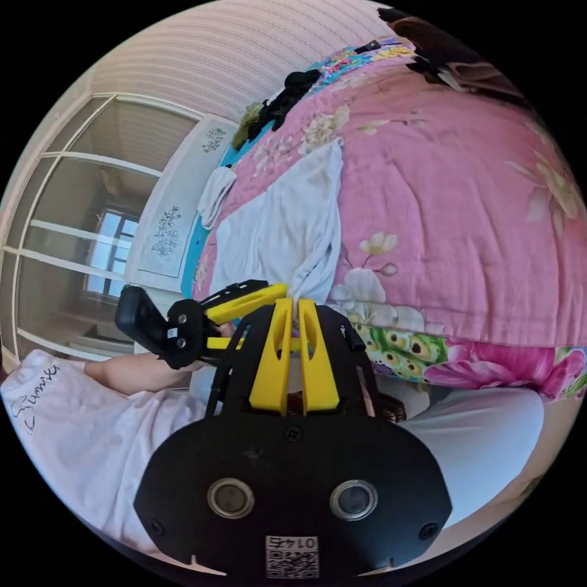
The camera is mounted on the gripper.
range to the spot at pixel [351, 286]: 18.1 cm
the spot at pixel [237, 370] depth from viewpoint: 6.9 cm
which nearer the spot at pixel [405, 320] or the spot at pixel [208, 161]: the spot at pixel [405, 320]
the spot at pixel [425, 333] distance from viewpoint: 13.1 cm
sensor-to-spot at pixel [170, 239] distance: 102.7 cm
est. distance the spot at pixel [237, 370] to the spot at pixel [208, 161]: 177.8 cm
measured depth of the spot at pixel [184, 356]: 14.2 cm
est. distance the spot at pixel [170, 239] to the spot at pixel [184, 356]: 130.0 cm
